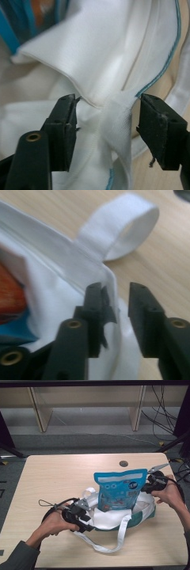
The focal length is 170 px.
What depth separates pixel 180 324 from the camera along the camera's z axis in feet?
0.23

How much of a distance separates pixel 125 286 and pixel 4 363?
171 millimetres

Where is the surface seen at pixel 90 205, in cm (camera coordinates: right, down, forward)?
(-0.6, -11.9, 25.8)

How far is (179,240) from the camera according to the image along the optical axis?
0.24 meters

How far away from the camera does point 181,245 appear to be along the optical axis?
0.769 ft

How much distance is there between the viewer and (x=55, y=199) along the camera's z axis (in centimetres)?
26.1

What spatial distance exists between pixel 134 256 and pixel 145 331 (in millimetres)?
163

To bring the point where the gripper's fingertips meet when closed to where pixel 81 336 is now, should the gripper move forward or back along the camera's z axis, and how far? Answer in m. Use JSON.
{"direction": "back", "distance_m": 0.048}

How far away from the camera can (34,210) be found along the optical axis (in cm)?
25.3

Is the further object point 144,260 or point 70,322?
point 144,260

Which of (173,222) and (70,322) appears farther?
(173,222)

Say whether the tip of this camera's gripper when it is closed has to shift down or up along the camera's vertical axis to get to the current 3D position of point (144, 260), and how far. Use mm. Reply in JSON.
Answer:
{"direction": "up", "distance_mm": 39}

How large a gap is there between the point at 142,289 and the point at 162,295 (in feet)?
0.40

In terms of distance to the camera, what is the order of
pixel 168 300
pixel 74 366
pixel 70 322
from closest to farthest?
pixel 74 366
pixel 70 322
pixel 168 300

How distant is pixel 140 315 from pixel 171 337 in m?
0.02

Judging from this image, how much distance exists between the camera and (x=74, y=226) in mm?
244

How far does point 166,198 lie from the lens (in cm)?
26.4

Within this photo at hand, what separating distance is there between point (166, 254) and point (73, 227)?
133 millimetres

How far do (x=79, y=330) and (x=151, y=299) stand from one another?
4.1 centimetres

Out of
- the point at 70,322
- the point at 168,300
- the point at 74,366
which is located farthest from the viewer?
the point at 168,300

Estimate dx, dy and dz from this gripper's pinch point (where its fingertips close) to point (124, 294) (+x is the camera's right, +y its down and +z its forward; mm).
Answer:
(24, 6, 96)

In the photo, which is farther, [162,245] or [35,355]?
[162,245]

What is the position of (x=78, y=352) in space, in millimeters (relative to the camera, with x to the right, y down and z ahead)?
(-5, 22, 57)

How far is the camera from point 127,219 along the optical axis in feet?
0.43

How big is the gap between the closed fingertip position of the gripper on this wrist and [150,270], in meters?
0.13

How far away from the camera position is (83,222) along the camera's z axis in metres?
0.25

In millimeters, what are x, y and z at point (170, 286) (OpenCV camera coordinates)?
(95, 3, 213)
